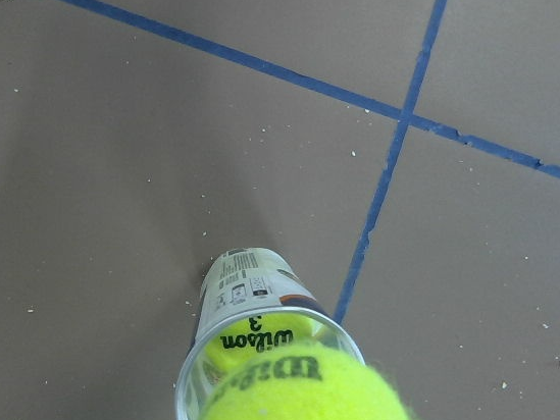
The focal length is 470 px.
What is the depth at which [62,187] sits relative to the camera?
377 mm

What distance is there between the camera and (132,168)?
0.382m

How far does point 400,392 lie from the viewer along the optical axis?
1.379 ft

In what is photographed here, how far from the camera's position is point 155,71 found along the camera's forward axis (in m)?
0.379

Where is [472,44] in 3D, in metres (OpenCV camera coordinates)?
(0.165, -0.143, 0.408)

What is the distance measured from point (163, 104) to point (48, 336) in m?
0.212

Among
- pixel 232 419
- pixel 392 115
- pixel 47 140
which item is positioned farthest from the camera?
pixel 392 115

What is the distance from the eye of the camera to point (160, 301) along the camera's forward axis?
0.392 meters

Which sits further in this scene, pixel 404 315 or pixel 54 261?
pixel 404 315

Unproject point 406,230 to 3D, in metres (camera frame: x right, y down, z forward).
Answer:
(0.109, 0.018, 0.411)

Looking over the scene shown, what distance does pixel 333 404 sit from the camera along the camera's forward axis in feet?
0.436

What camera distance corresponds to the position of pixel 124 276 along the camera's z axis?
0.387 m

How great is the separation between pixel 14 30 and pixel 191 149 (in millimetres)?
167

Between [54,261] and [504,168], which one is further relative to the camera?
[504,168]

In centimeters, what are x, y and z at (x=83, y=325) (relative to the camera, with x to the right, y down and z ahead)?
(-16.1, 9.5, 38.6)

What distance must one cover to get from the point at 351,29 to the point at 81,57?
8.74 inches

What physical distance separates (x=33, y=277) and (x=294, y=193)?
0.223 metres

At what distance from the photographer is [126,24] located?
1.229ft

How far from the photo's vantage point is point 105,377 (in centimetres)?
39.1

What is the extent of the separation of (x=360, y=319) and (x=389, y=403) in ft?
0.895

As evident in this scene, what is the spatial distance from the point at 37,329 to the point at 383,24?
381mm

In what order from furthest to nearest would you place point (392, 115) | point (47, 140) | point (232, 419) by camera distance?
point (392, 115) > point (47, 140) > point (232, 419)

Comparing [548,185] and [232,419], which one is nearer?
[232,419]
